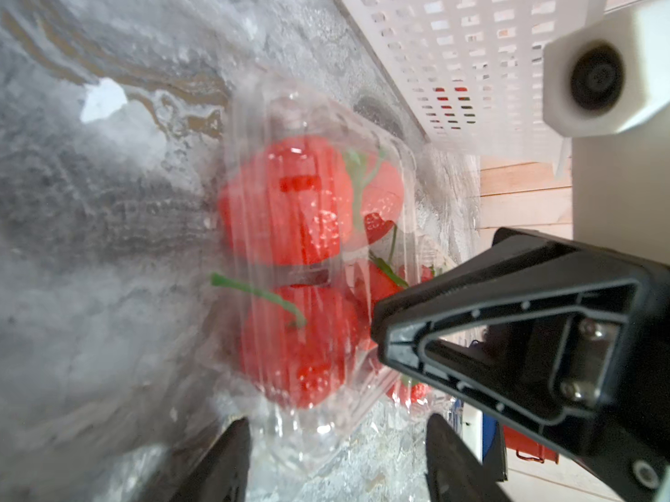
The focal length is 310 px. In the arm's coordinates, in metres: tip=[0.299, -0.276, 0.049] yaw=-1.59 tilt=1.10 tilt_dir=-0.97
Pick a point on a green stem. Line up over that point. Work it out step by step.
Green stem: at (219, 280)
Spot straight below the gripper: (261, 405)
Error right in the image ≈ -0.020 m
Error up in the image ≈ 0.044 m
Image right, in the arm's axes = (cos(yaw), sin(yaw)) = (cos(-1.59), sin(-1.59)) = (-0.019, -1.000)
Image up, in the arm's axes = (-sin(yaw), cos(yaw)) = (1.000, -0.019)
Move = error right · image right + error up · image up = -0.020 · (-0.019, -1.000) + 0.044 · (1.000, -0.019) = (0.044, 0.019) m
Goal = tip + move = (0.299, -0.276) + (0.044, 0.019) = (0.343, -0.257) m
Distance to move = √(0.044² + 0.019²) = 0.048 m
Lined up before the move (within 0.02 m)? 0.048 ≥ 0.02, so no
